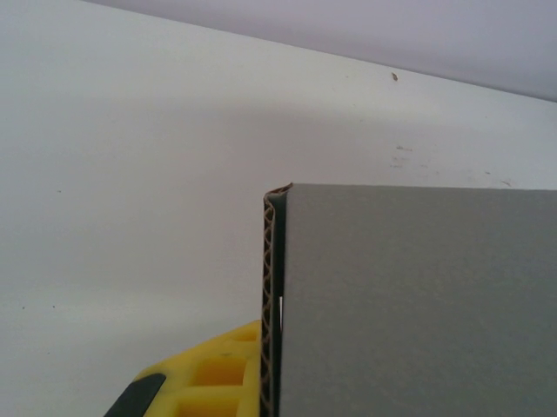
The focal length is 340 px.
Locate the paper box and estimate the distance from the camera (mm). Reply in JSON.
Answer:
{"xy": [418, 304], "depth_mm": 62}

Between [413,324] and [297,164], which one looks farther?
[297,164]

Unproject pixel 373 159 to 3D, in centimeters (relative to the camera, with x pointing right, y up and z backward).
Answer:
(10.4, 5.2, -36.0)

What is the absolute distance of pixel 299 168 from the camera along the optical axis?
1.058 ft

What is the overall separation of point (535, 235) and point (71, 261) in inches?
9.69

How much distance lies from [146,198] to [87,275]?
6.9 cm

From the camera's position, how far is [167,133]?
0.295 m

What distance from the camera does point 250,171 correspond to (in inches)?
11.94

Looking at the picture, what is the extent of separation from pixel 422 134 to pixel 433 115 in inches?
1.86

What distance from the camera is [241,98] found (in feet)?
1.119

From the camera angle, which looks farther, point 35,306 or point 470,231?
point 35,306

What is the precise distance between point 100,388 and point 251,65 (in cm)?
32.1

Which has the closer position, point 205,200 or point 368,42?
point 205,200

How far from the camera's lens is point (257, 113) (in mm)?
338

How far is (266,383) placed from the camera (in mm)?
60

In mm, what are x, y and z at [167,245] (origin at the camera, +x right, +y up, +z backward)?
(-79, -27, -249)

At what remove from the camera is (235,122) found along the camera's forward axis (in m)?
0.324

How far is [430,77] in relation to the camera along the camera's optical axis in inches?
18.55
